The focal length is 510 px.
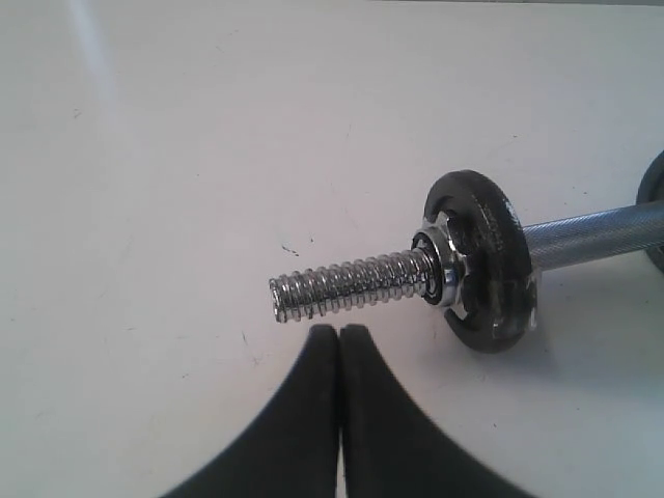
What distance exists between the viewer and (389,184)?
36.7 cm

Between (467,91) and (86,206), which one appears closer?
(86,206)

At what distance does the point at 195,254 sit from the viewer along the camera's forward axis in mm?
311

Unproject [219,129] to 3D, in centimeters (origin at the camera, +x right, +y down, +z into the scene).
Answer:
(-9.1, -8.0, 42.2)

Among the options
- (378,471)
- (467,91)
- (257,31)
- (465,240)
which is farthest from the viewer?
(257,31)

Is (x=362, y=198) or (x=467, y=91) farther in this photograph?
(x=467, y=91)

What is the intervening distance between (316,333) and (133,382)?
17.5 centimetres

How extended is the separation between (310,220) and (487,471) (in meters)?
0.275

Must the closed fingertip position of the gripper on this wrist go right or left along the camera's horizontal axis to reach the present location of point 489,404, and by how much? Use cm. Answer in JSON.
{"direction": "right", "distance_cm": 7.3}

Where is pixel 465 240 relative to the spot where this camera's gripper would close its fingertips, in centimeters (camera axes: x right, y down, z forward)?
(5.8, -2.6, 10.7)

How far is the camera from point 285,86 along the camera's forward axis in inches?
18.92

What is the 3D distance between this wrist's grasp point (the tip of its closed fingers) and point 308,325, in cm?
15.5

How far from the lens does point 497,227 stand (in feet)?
0.688

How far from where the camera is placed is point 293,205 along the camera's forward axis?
34.7 cm

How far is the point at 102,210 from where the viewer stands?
34.2 centimetres

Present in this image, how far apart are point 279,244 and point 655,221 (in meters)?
0.204

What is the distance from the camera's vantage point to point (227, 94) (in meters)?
0.466

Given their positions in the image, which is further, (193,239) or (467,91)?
(467,91)

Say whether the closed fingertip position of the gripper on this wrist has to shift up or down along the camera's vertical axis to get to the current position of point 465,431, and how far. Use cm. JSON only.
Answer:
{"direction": "down", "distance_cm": 6.0}

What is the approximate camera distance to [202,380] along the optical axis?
248 mm

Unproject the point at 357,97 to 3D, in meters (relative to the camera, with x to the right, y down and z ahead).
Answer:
(0.025, -0.117, 0.465)

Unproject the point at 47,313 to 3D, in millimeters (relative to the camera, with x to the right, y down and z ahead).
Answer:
(-152, 47, 278)

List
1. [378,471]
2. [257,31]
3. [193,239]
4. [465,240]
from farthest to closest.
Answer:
[257,31] → [193,239] → [465,240] → [378,471]

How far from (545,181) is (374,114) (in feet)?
0.495

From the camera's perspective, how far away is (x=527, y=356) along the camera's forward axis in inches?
10.27

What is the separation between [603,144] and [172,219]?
33.2 centimetres

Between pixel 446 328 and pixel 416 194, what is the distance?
11.4 cm
